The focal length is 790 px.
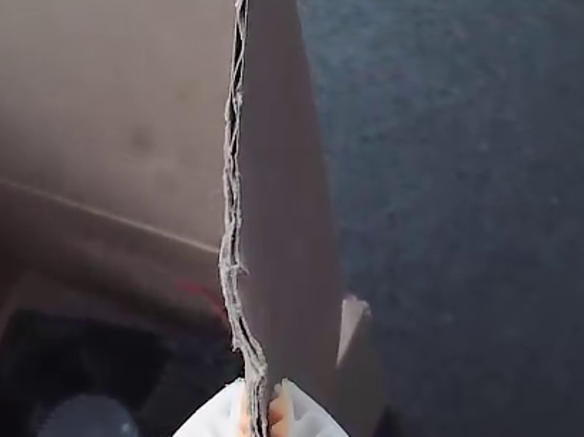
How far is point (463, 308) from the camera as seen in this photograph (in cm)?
27.9

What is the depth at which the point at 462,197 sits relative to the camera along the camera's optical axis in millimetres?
302

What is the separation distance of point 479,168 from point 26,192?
0.173 metres

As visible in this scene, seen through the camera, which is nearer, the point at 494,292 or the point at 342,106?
the point at 494,292

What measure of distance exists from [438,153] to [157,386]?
14.4cm

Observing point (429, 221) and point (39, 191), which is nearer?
point (39, 191)

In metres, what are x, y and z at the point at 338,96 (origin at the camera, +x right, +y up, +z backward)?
(0.020, 0.053, -0.338)

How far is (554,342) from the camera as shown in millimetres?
265

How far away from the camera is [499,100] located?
32.2 cm

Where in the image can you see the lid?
(118, 79)

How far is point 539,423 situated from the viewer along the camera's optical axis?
0.252m

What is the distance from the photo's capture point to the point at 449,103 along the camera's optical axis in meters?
0.325

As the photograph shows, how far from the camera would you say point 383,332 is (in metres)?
0.280

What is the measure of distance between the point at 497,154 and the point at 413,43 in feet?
0.233

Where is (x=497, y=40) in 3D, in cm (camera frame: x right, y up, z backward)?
(9.5, 8.3, -33.9)

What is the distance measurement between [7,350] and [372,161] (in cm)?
16.6

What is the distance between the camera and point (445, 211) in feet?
0.985
